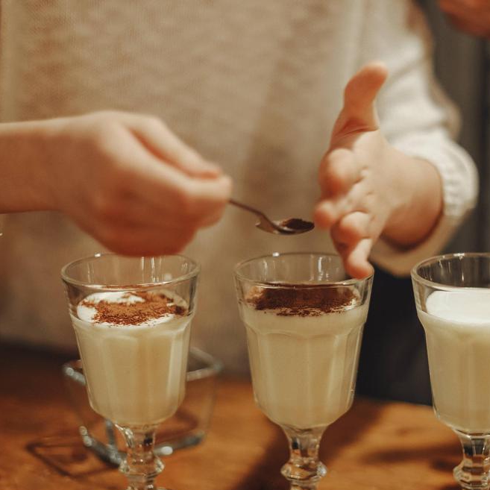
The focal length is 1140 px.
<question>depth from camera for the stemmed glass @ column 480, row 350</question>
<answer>0.64 meters from the camera.</answer>
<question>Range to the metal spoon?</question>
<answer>Approximately 0.65 meters.</answer>
